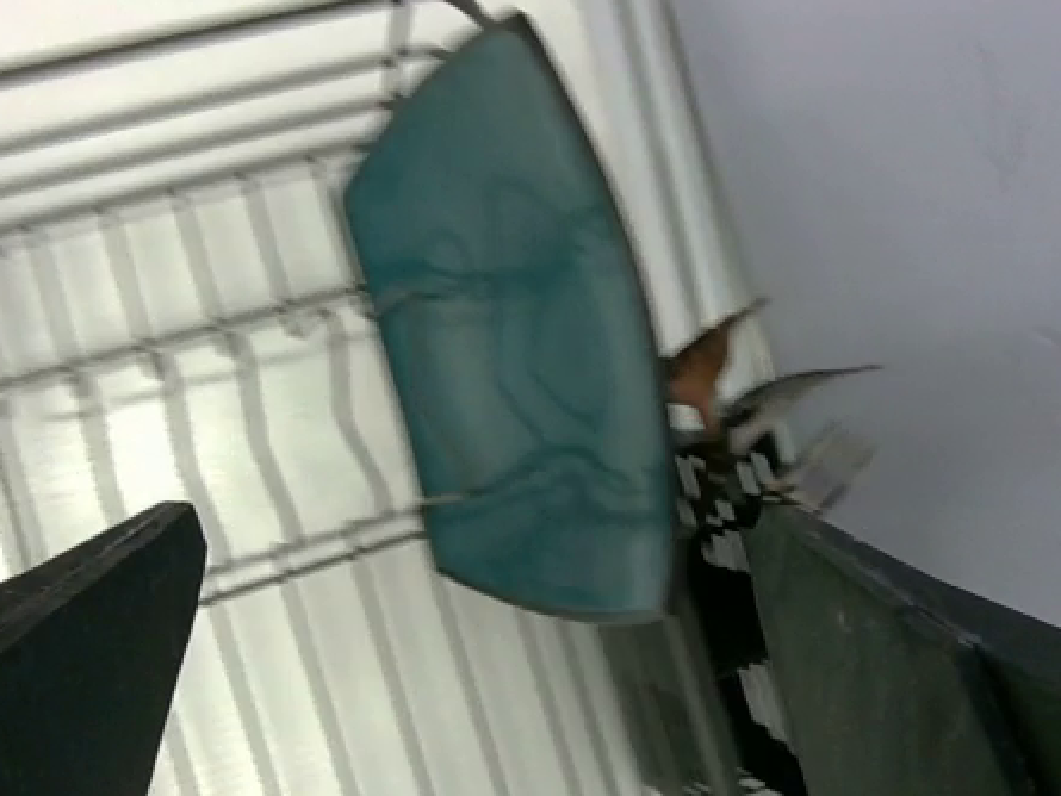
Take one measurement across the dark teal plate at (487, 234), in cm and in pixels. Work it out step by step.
Real span ≈ 17.6 cm
Edges: (443, 63), (590, 621)
Span in pixels = √((590 - 443)² + (621 - 63)²) = 577 px
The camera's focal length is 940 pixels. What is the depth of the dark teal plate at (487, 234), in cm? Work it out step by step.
Depth = focal length × real span / span in pixels = 940 × 17.6 / 577 = 28.7 cm
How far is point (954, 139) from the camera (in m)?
0.327
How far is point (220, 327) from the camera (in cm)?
41.1
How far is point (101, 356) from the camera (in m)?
0.402
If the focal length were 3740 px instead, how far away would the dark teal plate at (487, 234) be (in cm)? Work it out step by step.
Depth = focal length × real span / span in pixels = 3740 × 17.6 / 577 = 114.1 cm
